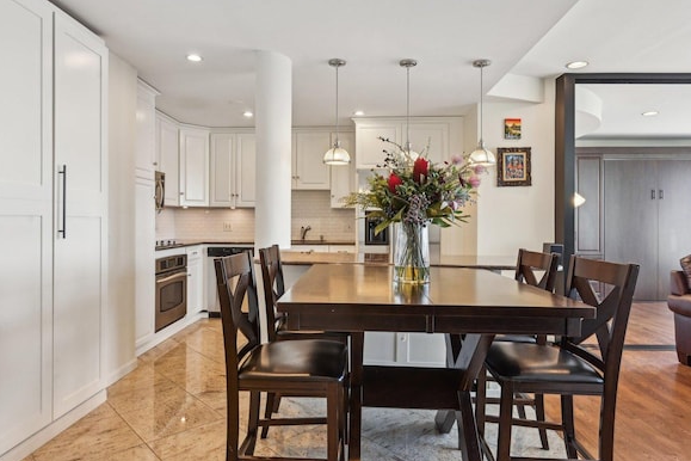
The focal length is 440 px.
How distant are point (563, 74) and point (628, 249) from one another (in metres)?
3.81

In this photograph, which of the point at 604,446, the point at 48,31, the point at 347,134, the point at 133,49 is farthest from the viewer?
the point at 347,134

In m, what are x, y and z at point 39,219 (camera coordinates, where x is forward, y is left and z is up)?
(2.19, 1.53, 0.06)

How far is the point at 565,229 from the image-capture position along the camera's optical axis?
13.4 feet

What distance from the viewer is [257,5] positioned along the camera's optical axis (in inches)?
96.8

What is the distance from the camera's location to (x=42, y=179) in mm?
2198

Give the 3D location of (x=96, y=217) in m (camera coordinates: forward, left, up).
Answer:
(2.67, 1.52, 0.08)

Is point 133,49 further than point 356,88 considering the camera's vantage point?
No

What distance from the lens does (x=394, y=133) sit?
16.8 feet

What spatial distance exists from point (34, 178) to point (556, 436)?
2997 millimetres

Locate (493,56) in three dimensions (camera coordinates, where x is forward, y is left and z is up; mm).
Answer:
(3235, -1077, 1267)

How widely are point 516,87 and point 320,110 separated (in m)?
1.98

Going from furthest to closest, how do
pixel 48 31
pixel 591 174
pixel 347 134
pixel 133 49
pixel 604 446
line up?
pixel 591 174 > pixel 347 134 > pixel 133 49 > pixel 48 31 > pixel 604 446

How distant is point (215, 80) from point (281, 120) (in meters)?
0.96

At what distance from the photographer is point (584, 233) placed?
6.64 metres

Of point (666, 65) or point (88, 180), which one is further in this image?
point (666, 65)

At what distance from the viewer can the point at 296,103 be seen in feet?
14.8

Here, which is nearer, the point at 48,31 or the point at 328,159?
the point at 48,31

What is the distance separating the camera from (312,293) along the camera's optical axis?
1.60 m

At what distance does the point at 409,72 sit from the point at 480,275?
1.97 m

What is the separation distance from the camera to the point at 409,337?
314cm

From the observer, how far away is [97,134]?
105 inches

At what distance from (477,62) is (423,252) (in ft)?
6.75
